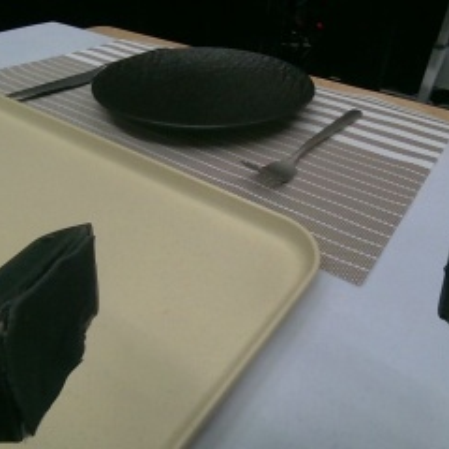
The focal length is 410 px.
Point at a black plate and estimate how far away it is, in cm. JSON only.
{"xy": [199, 88], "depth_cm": 40.5}
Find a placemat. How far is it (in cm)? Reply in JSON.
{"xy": [348, 197], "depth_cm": 28.3}
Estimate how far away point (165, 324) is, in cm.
19.4
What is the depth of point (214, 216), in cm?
25.7
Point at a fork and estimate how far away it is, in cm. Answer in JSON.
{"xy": [279, 173], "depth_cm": 30.2}
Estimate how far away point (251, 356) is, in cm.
17.1
